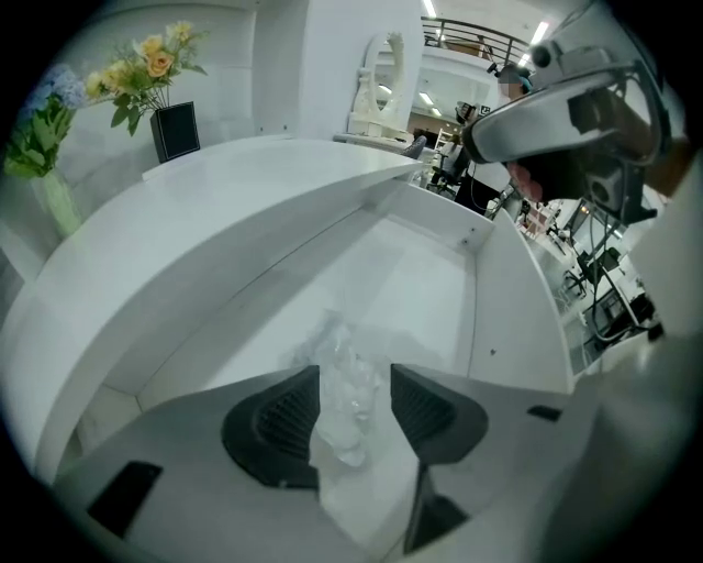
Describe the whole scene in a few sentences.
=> A gripper with two dark ridged fingertips reaches over a white, tray-like compartment holding a crumpled piece of clear plastic. Artificial-looking flowers stand on the left, and a white ornate mirror is in the background. On the right, another metallic device is visible in front of a bright room with chairs and tables.
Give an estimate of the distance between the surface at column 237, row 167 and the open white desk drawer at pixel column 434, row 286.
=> approximately 29 centimeters
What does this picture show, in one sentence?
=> It shows a gripper's view of a crumpled clear plastic item in a white compartment, with flowers and a bright room beyond.
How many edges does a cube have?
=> A cube has 12 edges.
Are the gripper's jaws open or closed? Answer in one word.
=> Open
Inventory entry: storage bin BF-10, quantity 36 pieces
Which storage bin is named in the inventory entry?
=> The storage bin named in the entry is BF-10.
